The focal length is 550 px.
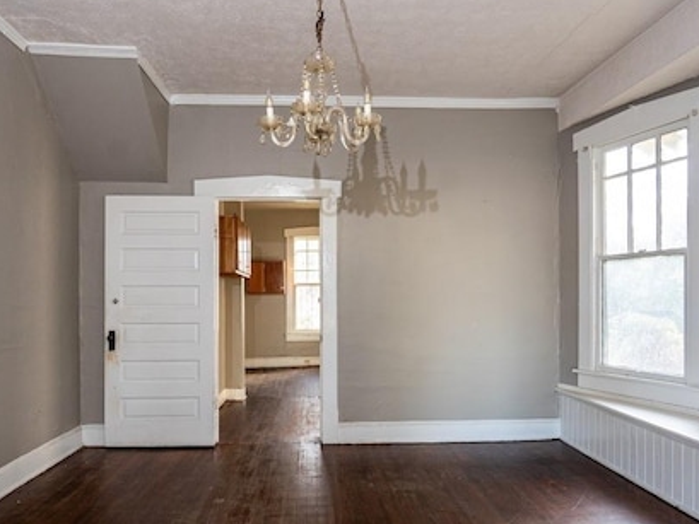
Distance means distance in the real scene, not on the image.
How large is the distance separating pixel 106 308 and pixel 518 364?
347cm

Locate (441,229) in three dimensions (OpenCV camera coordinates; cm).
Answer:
(78, -27, 471)

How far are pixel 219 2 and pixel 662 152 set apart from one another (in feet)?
9.88

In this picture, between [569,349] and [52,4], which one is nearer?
[52,4]

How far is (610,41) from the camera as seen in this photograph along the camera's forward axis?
3751mm

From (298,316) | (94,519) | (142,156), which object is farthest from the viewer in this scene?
(298,316)

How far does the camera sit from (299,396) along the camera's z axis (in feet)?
22.4

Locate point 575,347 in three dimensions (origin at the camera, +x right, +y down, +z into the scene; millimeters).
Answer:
(1856, 711, 4518)

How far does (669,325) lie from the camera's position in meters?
3.70

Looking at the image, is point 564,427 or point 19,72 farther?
point 564,427

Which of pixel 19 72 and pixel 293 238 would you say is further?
pixel 293 238

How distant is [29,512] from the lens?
10.1ft

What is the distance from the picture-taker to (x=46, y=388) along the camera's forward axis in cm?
392

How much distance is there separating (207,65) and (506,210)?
2.67 metres

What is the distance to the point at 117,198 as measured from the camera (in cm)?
449

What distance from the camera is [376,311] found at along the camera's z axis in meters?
4.64

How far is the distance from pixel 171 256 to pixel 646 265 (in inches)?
142

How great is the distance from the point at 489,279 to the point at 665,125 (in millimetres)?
1705

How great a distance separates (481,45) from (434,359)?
8.03 feet

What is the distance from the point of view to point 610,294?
166 inches

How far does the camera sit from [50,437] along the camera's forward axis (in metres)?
3.95

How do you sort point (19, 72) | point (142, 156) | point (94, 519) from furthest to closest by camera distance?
point (142, 156) → point (19, 72) → point (94, 519)

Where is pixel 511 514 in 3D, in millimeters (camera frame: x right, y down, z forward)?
(921, 1440, 3067)
